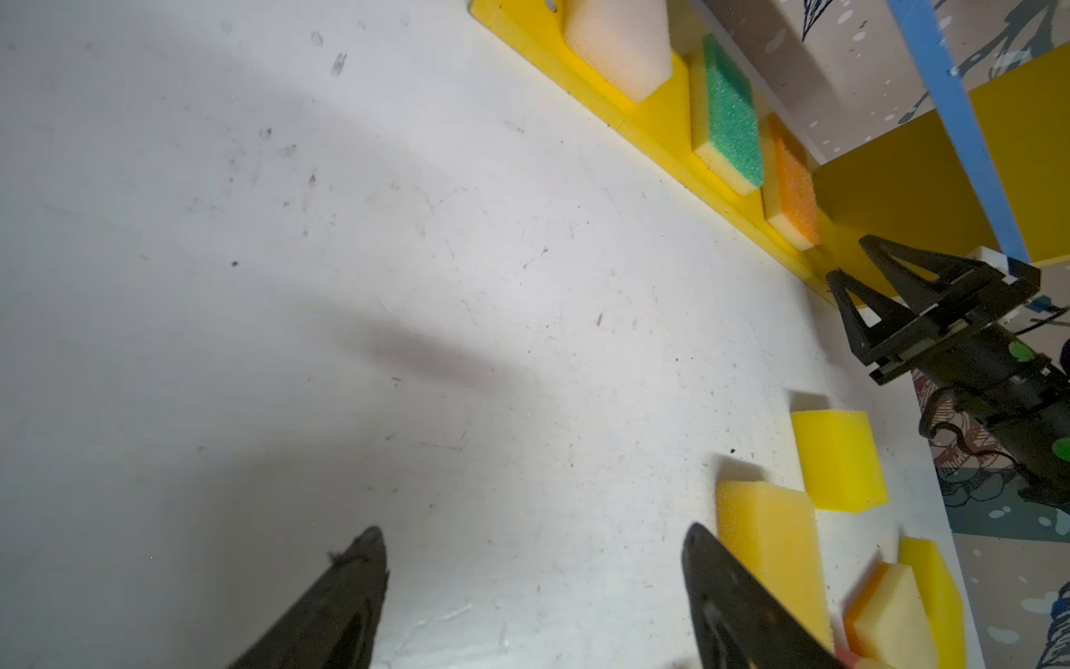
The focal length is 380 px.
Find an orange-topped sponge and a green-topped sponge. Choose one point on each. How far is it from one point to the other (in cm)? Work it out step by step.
Orange-topped sponge: pixel (789, 198), depth ≈ 34.0 cm
Green-topped sponge: pixel (726, 142), depth ≈ 28.8 cm
Offset across the image ≈ 8.8 cm
Depth offset = 34.0 - 28.8 = 5.2 cm
Distance = √(offset across the image² + depth offset²) = √(8.8² + 5.2²) = 10.2 cm
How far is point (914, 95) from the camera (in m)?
0.55
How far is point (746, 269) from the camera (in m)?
0.33
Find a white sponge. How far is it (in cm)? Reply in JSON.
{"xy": [614, 31], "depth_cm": 21.8}
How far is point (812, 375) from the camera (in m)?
0.36
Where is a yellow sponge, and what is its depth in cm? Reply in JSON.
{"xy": [833, 435], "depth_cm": 29.2}
